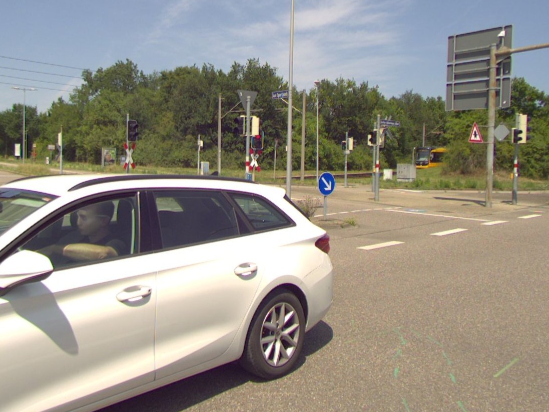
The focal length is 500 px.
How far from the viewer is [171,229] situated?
4.56 metres

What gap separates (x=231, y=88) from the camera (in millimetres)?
60072

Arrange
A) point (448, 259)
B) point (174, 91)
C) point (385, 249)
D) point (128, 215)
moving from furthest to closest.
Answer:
point (174, 91) > point (385, 249) > point (448, 259) > point (128, 215)

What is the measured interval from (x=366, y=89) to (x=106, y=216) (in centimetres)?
7995

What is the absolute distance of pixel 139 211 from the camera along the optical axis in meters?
3.19

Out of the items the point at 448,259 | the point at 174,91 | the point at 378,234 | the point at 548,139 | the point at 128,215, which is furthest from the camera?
the point at 174,91

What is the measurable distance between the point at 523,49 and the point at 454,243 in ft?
39.9

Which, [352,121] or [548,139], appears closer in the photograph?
[548,139]

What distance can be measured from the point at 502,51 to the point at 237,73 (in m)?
45.9

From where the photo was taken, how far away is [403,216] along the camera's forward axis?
1561cm

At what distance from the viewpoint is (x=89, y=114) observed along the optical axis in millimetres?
69976

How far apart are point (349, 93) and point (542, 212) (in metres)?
60.2

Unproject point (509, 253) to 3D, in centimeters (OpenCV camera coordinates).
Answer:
(393, 75, 944)

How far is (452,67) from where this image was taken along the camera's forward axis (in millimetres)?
21597

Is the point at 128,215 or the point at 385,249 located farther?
the point at 385,249

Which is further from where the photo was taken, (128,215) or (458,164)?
(458,164)

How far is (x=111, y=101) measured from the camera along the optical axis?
71.4m

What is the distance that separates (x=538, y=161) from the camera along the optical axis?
4893 cm

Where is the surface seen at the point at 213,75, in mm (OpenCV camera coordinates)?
(-7670, -15630, 60882)

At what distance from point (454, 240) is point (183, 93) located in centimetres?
5345

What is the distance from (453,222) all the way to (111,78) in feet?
233

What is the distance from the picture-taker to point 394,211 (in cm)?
1696

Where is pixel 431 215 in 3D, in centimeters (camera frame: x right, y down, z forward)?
(454, 24, 1585)
